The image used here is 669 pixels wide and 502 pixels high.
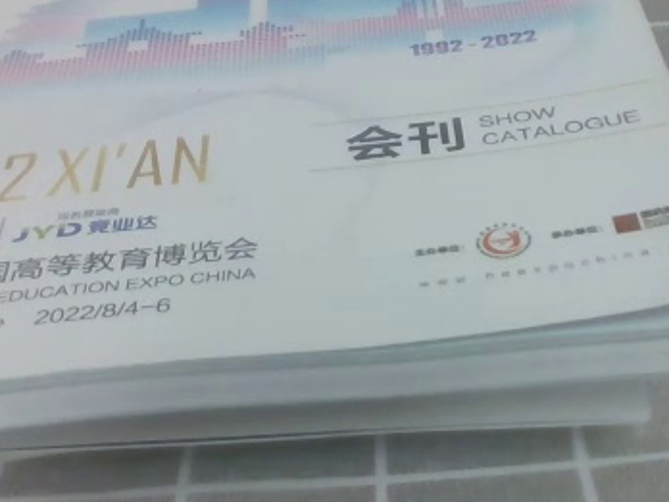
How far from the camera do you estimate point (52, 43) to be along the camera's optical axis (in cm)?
31.6

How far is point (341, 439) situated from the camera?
26.6 centimetres

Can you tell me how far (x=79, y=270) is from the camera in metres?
0.25

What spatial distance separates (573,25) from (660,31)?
0.349 ft

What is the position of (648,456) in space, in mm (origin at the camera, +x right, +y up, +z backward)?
(69, -46, -253)

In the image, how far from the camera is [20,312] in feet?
0.79

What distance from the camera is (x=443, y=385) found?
0.752 feet

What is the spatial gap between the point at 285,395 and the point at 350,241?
37 mm

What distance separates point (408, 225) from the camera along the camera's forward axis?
0.806 feet

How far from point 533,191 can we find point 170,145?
0.285 ft

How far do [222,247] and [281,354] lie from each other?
35 millimetres

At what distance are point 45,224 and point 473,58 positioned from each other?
0.11m

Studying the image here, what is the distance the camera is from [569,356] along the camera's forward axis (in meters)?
0.23

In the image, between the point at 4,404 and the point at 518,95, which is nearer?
the point at 4,404

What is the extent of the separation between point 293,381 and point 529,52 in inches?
4.33

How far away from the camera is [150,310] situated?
236mm

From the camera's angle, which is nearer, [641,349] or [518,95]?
[641,349]

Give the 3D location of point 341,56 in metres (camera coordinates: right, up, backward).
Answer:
(0.002, 0.049, -0.296)

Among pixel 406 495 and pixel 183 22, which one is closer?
pixel 406 495

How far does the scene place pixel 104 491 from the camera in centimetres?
26.4

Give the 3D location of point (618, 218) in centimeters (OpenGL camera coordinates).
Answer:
(5.8, 0.7, -23.8)
